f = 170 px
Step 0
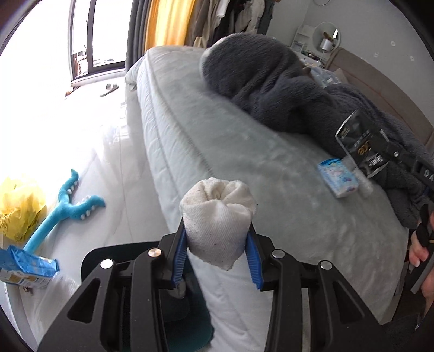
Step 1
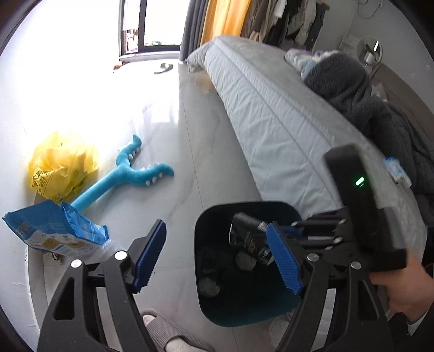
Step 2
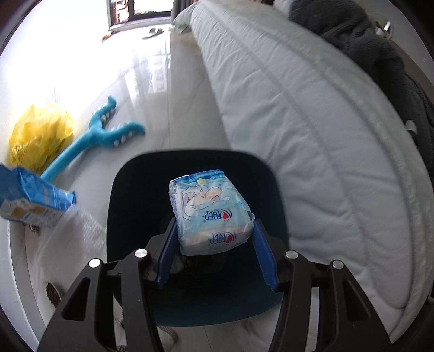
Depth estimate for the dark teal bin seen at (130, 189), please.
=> 204mm
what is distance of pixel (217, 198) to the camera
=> 126mm
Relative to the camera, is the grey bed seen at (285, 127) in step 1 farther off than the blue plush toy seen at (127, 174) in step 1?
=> No
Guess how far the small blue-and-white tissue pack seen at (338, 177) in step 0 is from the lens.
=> 212mm
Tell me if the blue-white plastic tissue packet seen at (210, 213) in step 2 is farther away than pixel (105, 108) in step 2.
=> No
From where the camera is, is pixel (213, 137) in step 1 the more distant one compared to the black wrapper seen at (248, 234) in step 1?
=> Yes
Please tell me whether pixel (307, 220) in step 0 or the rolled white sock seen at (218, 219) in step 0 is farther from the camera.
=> Pixel (307, 220) in step 0
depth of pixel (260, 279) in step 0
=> 64mm
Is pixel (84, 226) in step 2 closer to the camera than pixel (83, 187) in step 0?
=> Yes
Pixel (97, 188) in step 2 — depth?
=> 438mm
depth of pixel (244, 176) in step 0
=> 198mm
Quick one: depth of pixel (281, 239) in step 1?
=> 94mm
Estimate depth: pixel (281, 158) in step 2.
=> 196mm
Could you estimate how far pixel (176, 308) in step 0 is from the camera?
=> 209mm
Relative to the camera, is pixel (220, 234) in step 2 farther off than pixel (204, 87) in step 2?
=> No
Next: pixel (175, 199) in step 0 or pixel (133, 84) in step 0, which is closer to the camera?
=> Pixel (175, 199) in step 0
